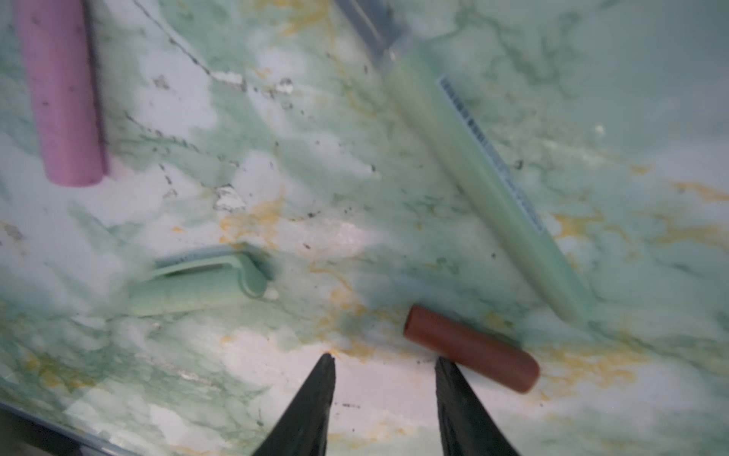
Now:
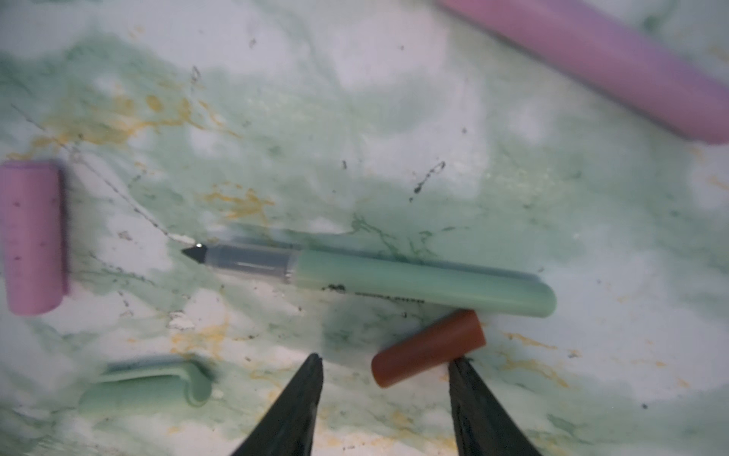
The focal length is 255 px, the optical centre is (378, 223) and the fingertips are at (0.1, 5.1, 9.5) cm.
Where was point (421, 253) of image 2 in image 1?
[557, 56]
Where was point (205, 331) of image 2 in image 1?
[258, 211]
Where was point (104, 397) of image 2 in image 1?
[152, 289]
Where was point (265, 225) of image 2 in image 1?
[332, 39]
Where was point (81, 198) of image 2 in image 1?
[109, 34]
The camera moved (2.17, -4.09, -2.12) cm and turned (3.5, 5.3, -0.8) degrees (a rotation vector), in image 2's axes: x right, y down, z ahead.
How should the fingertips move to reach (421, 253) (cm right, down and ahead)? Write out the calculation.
Same point in image 1: (557, 56)
Lens distortion: small
Corrected for the turn = (557, 56) rotated by (-3.5, -5.3, 0.8) degrees = (520, 88)
Shift in y = 88 − 253 = -165 px
Pixels from centre = 88 − 223 = -135 px
Depth = (focal length × move down − pixels from centre × move ahead) / shift = (255 × (-4.09) − (-135) × (-2.12)) / (-165) = (-1042.95 − 286.2) / (-165) = -1329.15 / (-165) = 8.1 cm
Right of the camera = (x − centre x) × depth / focal length = (421 − 378) × 8.1 / 255 = 1.4 cm
Down from the camera = (y − centre y) × depth / focal length = (253 − 223) × 8.1 / 255 = 1.0 cm
From the fingertips = (right, down, depth) − fingertips = (1.4, 1.0, 8.1) − (0.1, 5.1, 9.5) = (1.3, -4.1, -1.4) cm
Would the fingertips close on that exact spot? no
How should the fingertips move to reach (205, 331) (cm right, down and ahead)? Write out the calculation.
Same point in image 1: (258, 211)
Lens distortion: small
Corrected for the turn = (258, 211) rotated by (-3.5, -5.3, 0.8) degrees = (228, 224)
Shift in y = 224 − 331 = -107 px
Pixels from centre = 224 − 223 = 1 px
Depth = (focal length × move down − pixels from centre × move ahead) / shift = (255 × (-4.09) − 1 × (-2.12)) / (-107) = (-1042.95 − (-2.12)) / (-107) = -1040.83 / (-107) = 9.7 cm
Right of the camera ≈ -6.6 cm
Down from the camera ≈ 3.9 cm
From the fingertips = (right, down, depth) − fingertips = (-6.6, 3.9, 9.7) − (0.1, 5.1, 9.5) = (-6.7, -1.2, 0.2) cm
Would the fingertips close on that exact spot? no
